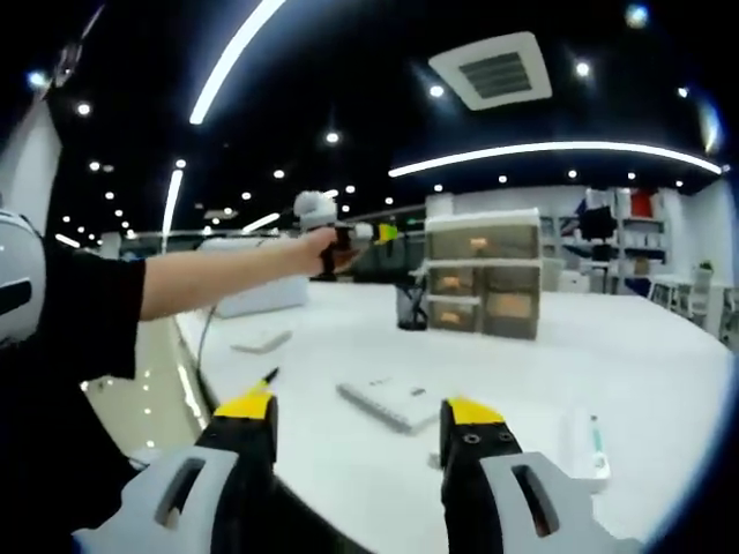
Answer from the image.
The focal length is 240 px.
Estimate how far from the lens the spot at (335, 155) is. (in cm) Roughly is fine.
366 cm
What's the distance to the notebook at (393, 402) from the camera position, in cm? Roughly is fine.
22 cm
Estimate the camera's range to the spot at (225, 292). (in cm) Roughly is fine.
35 cm
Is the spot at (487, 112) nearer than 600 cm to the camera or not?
Yes
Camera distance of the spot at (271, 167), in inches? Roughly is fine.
150 in
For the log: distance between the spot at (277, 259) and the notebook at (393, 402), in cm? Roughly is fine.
28 cm
